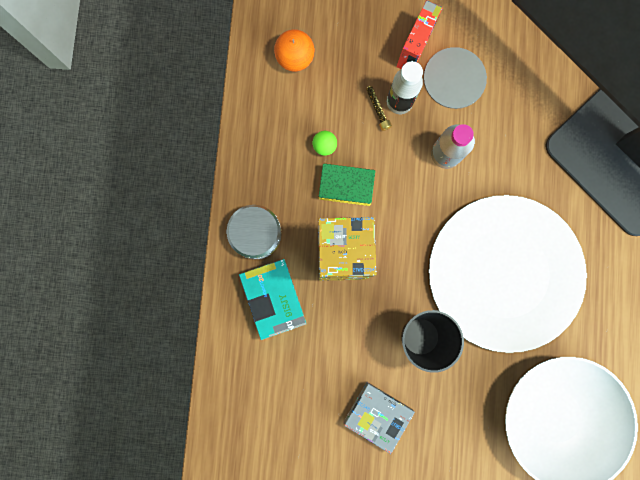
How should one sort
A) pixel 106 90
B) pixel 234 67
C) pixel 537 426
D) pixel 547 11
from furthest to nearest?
pixel 106 90 > pixel 234 67 > pixel 537 426 > pixel 547 11

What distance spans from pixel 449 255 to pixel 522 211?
0.139 metres

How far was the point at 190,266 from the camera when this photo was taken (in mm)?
1898

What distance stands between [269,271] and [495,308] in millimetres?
366

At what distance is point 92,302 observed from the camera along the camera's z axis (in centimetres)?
188.6

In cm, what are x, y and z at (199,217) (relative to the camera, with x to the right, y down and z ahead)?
(-39.3, -7.3, 191.4)

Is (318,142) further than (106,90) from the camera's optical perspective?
No

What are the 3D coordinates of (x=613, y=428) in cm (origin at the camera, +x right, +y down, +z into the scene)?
(45.1, 29.0, 90.2)

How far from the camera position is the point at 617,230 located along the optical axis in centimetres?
96.0

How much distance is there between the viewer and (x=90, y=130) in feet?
6.373

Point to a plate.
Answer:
[508,273]

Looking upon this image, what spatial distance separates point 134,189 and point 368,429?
51.64 inches

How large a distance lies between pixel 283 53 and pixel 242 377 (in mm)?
519

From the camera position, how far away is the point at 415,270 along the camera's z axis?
95.2 centimetres

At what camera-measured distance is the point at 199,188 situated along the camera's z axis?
1.924 m

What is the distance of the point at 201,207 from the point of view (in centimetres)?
191.8

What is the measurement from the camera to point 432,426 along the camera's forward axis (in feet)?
3.043

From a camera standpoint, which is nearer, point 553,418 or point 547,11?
point 547,11
